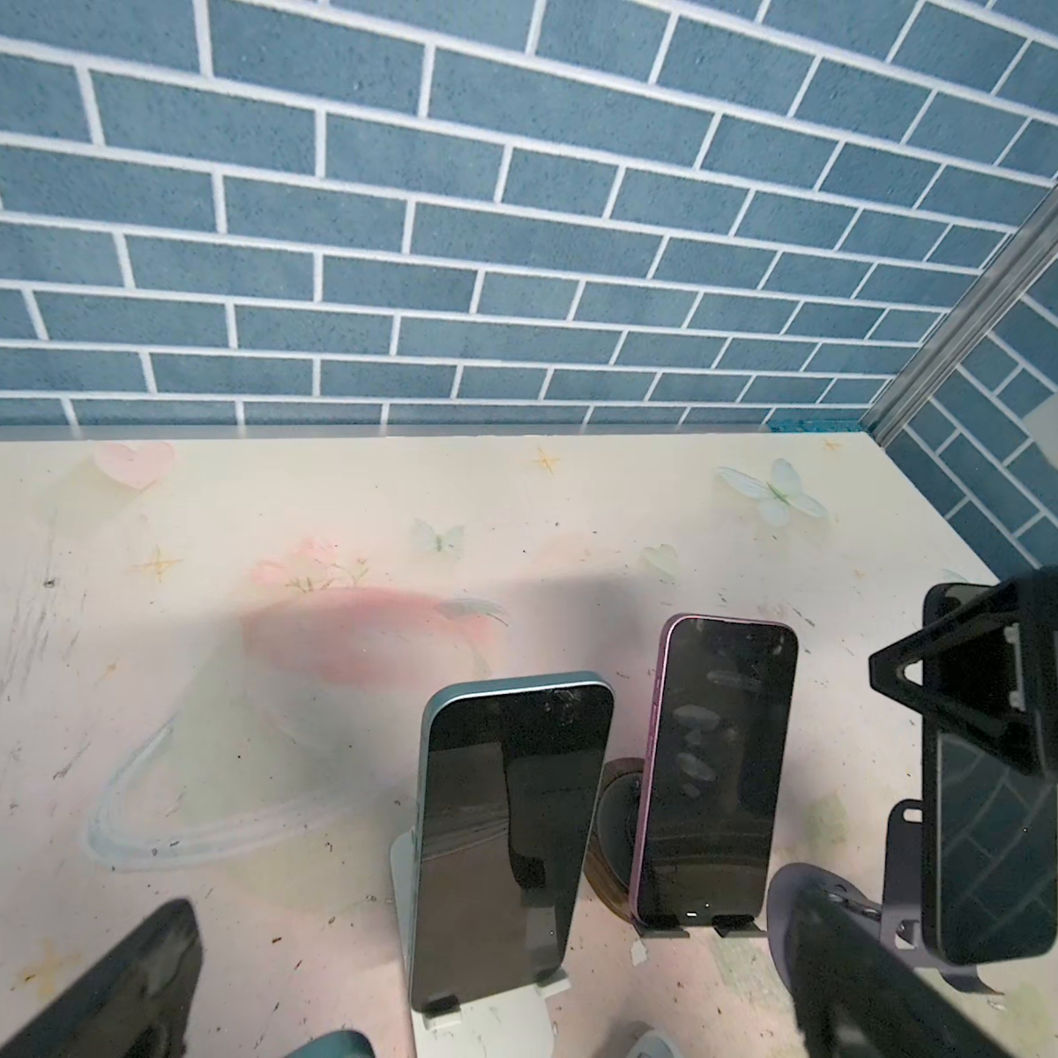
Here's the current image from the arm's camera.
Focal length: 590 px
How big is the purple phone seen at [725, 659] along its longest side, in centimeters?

14.5 centimeters

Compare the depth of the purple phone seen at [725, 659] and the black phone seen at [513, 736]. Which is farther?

The purple phone

